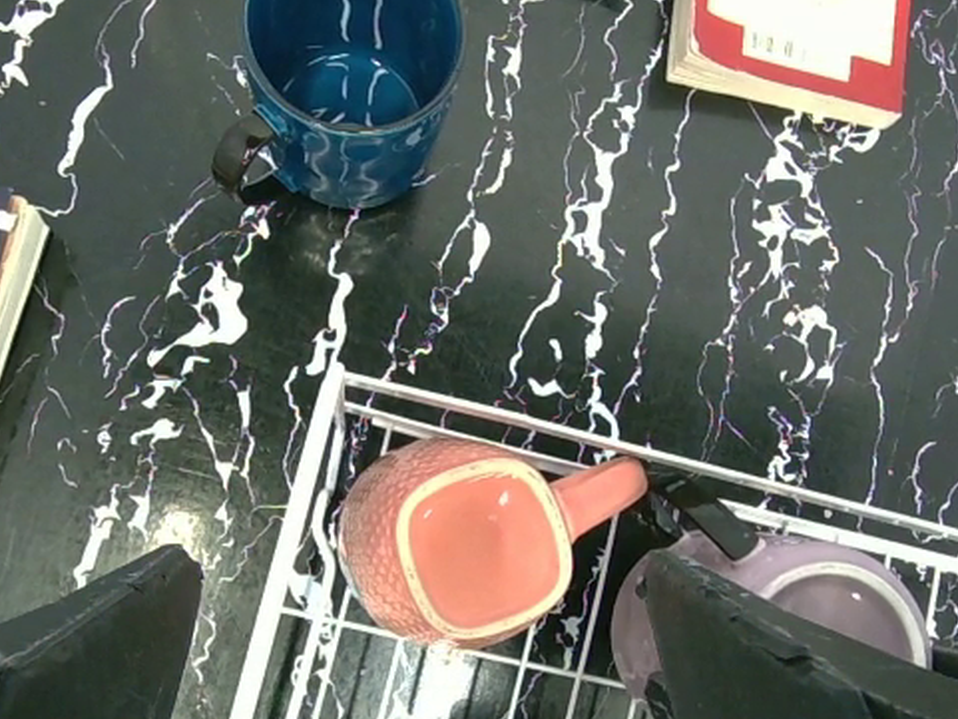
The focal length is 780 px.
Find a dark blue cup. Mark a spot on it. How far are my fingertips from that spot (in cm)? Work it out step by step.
Where the fingertips would meet: pixel (425, 570), depth ~ 14.9 cm
Dark blue cup: pixel (349, 62), depth ~ 37.0 cm
Forward = object depth - fingertip depth = 37.0 - 14.9 = 22.1 cm
Right of the fingertips ~ -3.9 cm
Down from the fingertips ~ -21.5 cm
Total distance = sqrt(forward**2 + right**2 + down**2) = sqrt(22.1**2 + (-3.9)**2 + (-21.5)**2) = 31.1 cm
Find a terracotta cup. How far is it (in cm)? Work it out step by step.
Position in the image: (457, 536)
Edge pixels: (478, 646), (499, 448)
Span in pixels = sqrt((499 - 478)**2 + (646 - 448)**2) = 199 px
Physical span ~ 5.8 cm
Distance = focal length * physical span / span in pixels = 780 * 5.8 / 199 = 22.7 cm
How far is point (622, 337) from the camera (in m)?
0.392
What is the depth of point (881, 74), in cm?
40.6
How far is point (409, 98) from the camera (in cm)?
37.8
